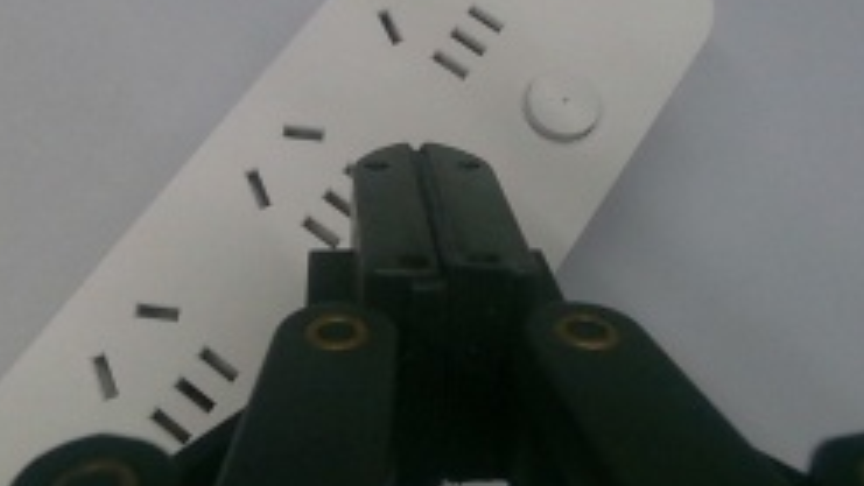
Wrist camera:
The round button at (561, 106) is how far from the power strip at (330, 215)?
4.9 cm
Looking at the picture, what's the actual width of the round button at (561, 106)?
1.4 cm
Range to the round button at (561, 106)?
14.7 cm
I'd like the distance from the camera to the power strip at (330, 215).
14.0 cm
